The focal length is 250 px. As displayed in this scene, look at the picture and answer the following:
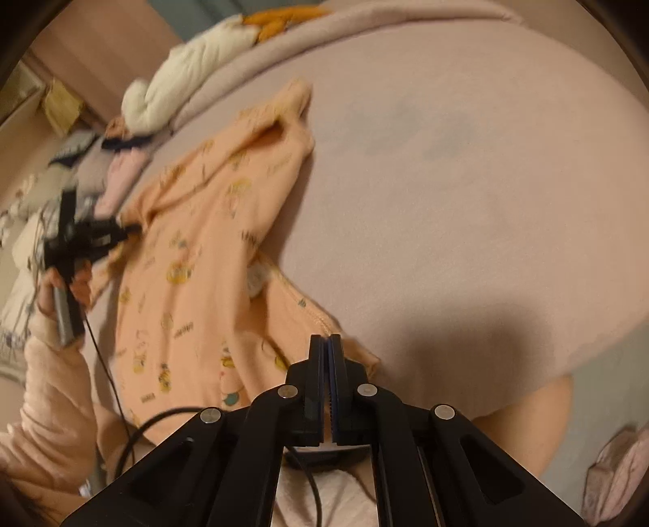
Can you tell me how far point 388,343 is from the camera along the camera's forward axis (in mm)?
124

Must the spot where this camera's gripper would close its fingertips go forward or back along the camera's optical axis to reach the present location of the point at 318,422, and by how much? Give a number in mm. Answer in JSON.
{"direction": "back", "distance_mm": 63}

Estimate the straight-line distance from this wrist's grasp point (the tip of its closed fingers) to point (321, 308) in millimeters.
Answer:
26

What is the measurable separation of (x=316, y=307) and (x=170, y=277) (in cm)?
18.2

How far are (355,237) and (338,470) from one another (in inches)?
5.52

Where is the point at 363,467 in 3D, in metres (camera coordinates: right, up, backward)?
(0.021, -0.098, -0.102)

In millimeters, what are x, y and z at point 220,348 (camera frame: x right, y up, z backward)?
(-75, -51, -167)

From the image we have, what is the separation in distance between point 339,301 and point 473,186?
117mm

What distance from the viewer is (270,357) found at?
0.142m

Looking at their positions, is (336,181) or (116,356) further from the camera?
(116,356)

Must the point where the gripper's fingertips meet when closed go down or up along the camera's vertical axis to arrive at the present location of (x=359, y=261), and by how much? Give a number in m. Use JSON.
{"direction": "up", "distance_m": 0.046}

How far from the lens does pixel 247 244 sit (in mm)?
171

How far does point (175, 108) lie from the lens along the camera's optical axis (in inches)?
20.58

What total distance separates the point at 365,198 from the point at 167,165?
20.77 inches

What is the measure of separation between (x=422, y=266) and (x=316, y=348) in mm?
74

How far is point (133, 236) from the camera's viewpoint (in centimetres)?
31.6

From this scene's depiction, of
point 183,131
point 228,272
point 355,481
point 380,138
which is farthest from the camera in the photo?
point 183,131

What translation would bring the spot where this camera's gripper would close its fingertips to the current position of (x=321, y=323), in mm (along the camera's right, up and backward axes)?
(-2, 11, -12)

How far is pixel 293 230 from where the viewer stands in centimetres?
18.3

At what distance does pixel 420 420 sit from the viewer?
0.067 metres

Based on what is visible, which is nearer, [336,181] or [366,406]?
[366,406]

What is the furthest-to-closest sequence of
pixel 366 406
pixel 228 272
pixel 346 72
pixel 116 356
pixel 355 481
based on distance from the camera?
pixel 346 72
pixel 116 356
pixel 228 272
pixel 355 481
pixel 366 406

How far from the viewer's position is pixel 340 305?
0.144 metres

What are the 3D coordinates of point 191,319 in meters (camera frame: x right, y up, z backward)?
(-0.114, -0.035, -0.194)

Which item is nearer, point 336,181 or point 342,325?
point 342,325

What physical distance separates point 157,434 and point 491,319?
0.270 metres

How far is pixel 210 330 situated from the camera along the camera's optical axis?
17.8cm
